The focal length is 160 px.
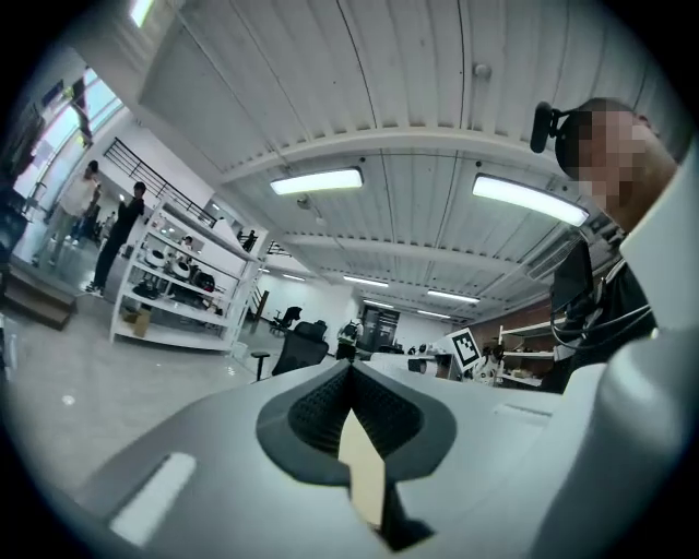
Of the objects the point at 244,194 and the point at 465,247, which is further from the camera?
the point at 244,194

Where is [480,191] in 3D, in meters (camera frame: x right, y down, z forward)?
(1.105, -0.728, 1.046)

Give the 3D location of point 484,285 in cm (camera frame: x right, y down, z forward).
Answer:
(319.5, 14.2, 316.6)

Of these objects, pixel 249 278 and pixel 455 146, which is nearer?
pixel 455 146

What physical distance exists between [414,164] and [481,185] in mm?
702

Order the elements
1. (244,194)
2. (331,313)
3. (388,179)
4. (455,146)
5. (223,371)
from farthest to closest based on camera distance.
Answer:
(331,313) → (244,194) → (223,371) → (388,179) → (455,146)

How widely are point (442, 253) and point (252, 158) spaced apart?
3.284 m

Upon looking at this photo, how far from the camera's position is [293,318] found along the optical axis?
524.7 cm

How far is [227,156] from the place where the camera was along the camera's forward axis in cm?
179.0

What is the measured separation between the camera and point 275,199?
263.9 centimetres

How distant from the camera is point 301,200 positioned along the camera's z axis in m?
1.974

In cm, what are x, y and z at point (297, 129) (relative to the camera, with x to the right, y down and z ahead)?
(-50.9, -157.2, 133.0)

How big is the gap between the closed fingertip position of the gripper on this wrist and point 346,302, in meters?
5.287

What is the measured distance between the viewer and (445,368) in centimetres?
22.2

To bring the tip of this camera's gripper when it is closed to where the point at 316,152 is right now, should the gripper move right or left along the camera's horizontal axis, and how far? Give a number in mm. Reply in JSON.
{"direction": "left", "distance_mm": 308}

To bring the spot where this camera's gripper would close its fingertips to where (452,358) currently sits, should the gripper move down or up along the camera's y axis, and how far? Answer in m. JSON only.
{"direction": "down", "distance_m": 0.073}

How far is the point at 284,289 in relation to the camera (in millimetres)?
6098

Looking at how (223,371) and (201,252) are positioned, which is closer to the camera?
(223,371)

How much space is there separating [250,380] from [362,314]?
4353 mm

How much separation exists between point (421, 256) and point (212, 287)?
11.430 feet

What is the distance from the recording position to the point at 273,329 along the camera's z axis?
17.895 ft

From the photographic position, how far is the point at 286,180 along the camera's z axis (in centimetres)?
164.7

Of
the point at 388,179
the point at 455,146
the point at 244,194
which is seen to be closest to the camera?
the point at 455,146

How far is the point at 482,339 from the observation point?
4.120 m

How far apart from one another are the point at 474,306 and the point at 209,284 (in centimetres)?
559.6

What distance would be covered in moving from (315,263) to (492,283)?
15.916 feet

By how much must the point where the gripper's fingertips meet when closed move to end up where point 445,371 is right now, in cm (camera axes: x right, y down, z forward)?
(15.0, 9.5, 11.1)
